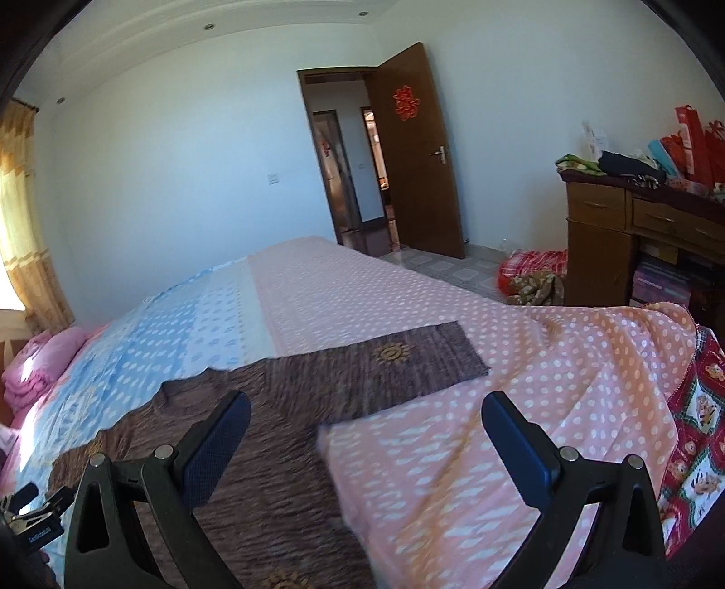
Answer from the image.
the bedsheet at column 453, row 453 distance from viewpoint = 0.25 metres
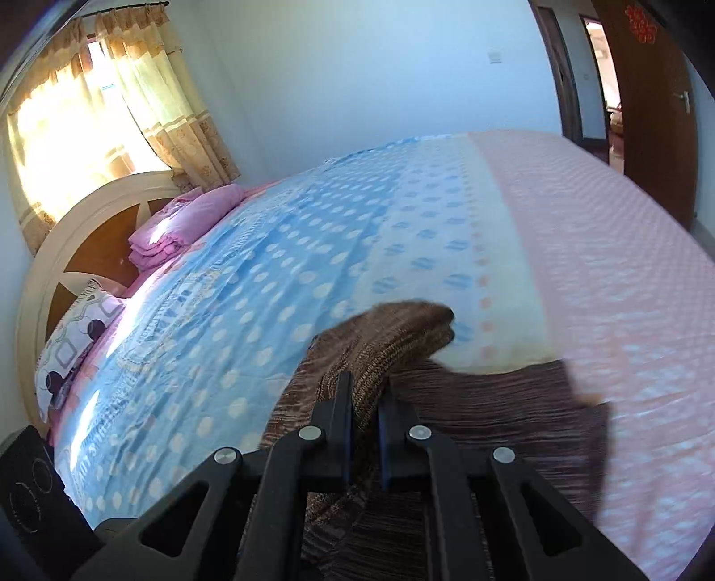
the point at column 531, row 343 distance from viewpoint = 0.21 metres
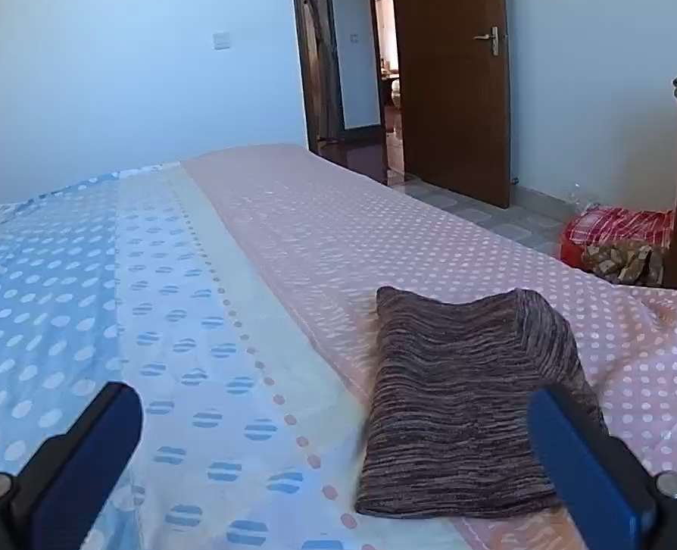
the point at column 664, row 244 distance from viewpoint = 1.36 metres
